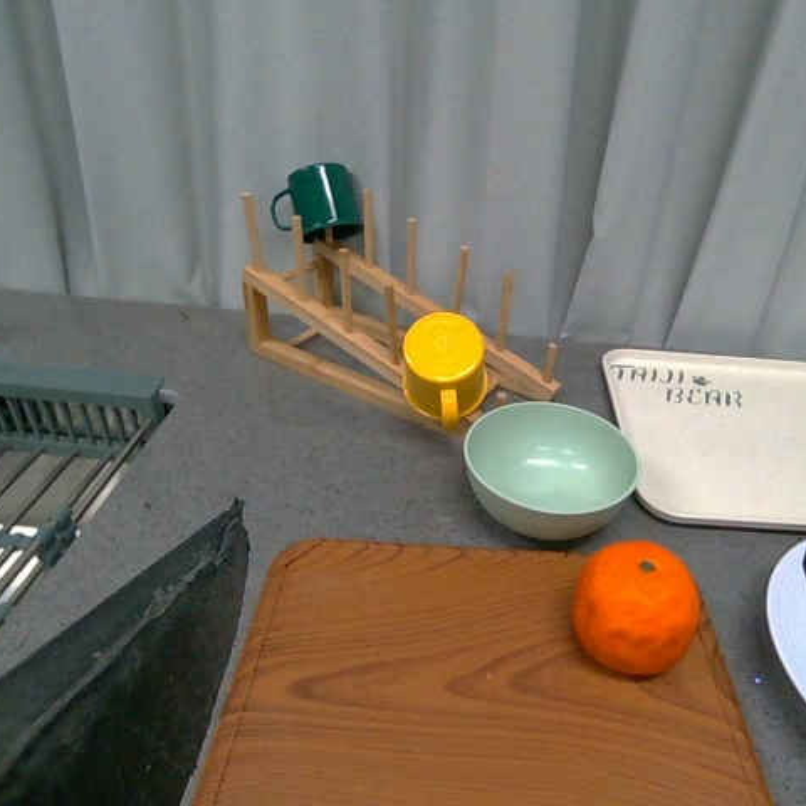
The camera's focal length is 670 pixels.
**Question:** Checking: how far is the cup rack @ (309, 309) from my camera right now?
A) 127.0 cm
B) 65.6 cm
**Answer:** B

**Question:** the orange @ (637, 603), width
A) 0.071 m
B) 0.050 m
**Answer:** A

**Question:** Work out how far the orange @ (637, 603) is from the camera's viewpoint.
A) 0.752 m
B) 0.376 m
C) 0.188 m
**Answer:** B

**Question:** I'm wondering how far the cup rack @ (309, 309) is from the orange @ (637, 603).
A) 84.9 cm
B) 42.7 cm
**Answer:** B

